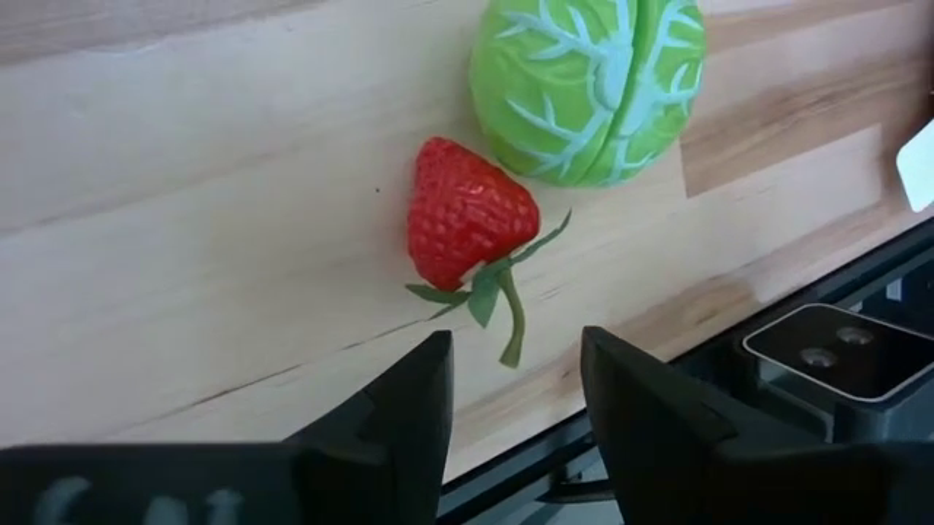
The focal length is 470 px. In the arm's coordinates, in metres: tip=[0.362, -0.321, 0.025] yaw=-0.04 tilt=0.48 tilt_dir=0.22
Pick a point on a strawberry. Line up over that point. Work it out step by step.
Strawberry: pixel (458, 212)
Spot straight below the gripper: (466, 316)
Error right in the image ≈ -0.012 m
Error up in the image ≈ 0.032 m
Image right, in the arm's axes = (cos(yaw), sin(yaw)) = (cos(-0.04), sin(-0.04)) = (0.999, -0.040)
Image up, in the arm's axes = (-sin(yaw), cos(yaw)) = (0.040, 0.999)
Move = error right × image right + error up × image up = -0.012 × (0.999, -0.040) + 0.032 × (0.040, 0.999) = (-0.011, 0.032) m
Target = tip + move = (0.362, -0.321) + (-0.011, 0.032) = (0.351, -0.289) m
Length of the move = √((-0.011)² + 0.032²) = 0.034 m
Lined up before moving (within 0.02 m)? 0.034 ≥ 0.02, so no
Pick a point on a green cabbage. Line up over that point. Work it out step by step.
Green cabbage: pixel (588, 88)
Spot straight below the gripper: (466, 316)
Error right in the image ≈ 0.010 m
Error up in the image ≈ 0.056 m
Image right, in the arm's axes = (cos(yaw), sin(yaw)) = (cos(-0.04), sin(-0.04)) = (0.999, -0.040)
Image up, in the arm's axes = (-sin(yaw), cos(yaw)) = (0.040, 0.999)
Move = error right × image right + error up × image up = 0.010 × (0.999, -0.040) + 0.056 × (0.040, 0.999) = (0.012, 0.056) m
Target = tip + move = (0.362, -0.321) + (0.012, 0.056) = (0.374, -0.265) m
Length of the move = √(0.012² + 0.056²) = 0.057 m
Lined up before moving (within 0.02 m)? 0.057 ≥ 0.02, so no
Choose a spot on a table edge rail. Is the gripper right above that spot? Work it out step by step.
Table edge rail: pixel (813, 293)
Spot straight below the gripper: (466, 316)
Error right in the image ≈ 0.158 m
Error up in the image ≈ -0.013 m (as if seen from straight overhead; perspective puts the point's pixel above the landing spot)
Image right, in the arm's axes = (cos(yaw), sin(yaw)) = (cos(-0.04), sin(-0.04)) = (0.999, -0.040)
Image up, in the arm's axes = (-sin(yaw), cos(yaw)) = (0.040, 0.999)
Move = error right × image right + error up × image up = 0.158 × (0.999, -0.040) + (-0.013) × (0.040, 0.999) = (0.157, -0.019) m
Target = tip + move = (0.362, -0.321) + (0.157, -0.019) = (0.519, -0.340) m
Length of the move = √(0.157² + (-0.019)²) = 0.158 m
Lined up (within 0.02 m)? 0.158 ≥ 0.02, so no
